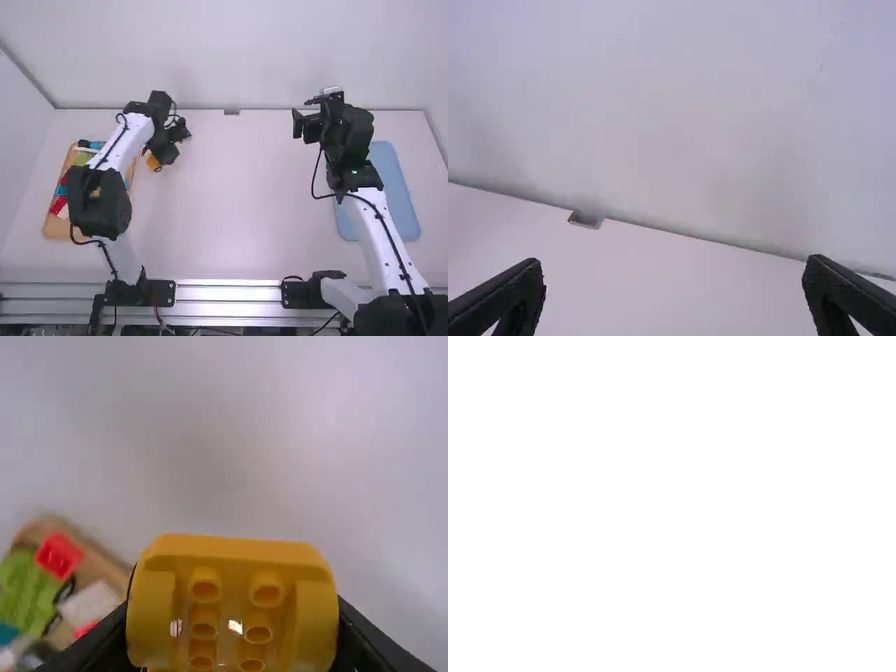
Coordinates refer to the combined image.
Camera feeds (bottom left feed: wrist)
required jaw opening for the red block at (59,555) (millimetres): 36
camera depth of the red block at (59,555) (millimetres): 240
